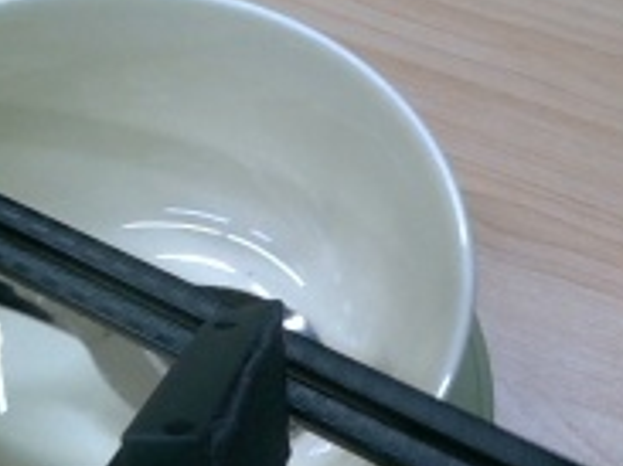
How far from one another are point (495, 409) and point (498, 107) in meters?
0.105

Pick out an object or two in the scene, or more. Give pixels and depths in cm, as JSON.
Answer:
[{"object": "bowl", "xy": [62, 141], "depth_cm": 17.3}]

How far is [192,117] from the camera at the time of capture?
17.3 cm

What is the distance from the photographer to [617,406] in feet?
0.615

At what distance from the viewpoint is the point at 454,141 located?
0.767ft

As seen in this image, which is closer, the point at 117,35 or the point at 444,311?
the point at 444,311

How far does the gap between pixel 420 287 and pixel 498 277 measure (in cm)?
7.4

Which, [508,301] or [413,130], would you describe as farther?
[508,301]

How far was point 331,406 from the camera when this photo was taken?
0.293 ft

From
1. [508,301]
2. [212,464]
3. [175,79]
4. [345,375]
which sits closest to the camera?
[212,464]

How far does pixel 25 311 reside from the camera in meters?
0.151

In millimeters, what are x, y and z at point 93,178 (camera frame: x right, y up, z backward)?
(-49, 12, -179)

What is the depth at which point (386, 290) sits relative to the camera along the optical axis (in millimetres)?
157

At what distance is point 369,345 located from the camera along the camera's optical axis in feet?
0.536

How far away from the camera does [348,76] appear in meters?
0.152

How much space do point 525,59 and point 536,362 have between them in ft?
0.375

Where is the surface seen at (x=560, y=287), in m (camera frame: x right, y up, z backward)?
(0.072, -0.016, -0.207)
